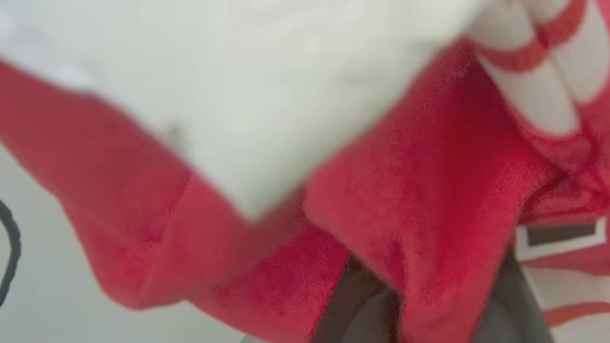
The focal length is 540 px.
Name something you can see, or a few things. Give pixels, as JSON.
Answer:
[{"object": "cloth", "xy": [413, 204]}]

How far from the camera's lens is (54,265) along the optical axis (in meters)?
0.679

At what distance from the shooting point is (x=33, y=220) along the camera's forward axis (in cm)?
65.2

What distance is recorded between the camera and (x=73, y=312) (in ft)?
2.289

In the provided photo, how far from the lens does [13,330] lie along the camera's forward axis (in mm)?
672
